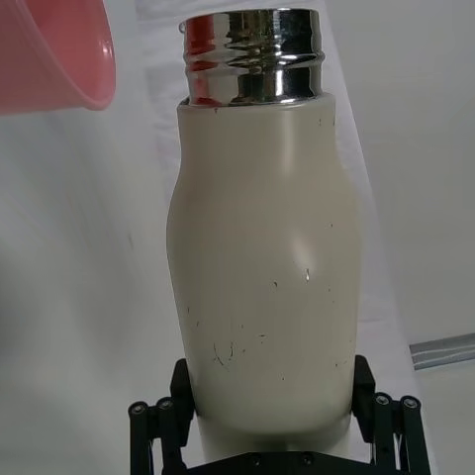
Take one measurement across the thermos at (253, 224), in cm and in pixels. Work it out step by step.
Physical size ≈ 6.4 cm
Endpoints: (167, 224), (359, 224)
Size in pixels = 359 - 167 = 192 px
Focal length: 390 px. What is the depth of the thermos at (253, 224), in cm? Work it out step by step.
Distance from the camera = focal length · physical size / size in pixels = 390 · 6.4 / 192 = 13.0 cm
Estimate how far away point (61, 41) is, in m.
0.13
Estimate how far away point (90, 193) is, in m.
0.31
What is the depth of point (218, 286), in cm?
12.5
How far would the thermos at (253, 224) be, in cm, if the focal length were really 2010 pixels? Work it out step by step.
Distance from the camera = focal length · physical size / size in pixels = 2010 · 6.4 / 192 = 67.0 cm
